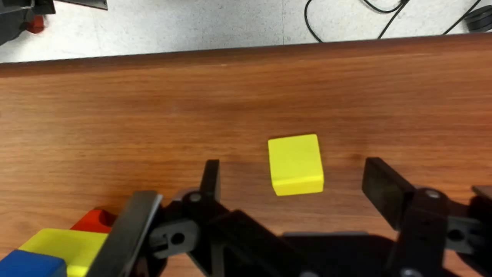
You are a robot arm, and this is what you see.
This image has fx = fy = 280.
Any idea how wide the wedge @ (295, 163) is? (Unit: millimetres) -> It's about 31 mm across.
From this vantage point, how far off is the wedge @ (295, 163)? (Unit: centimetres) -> Roughly 16.9 cm from the viewpoint.
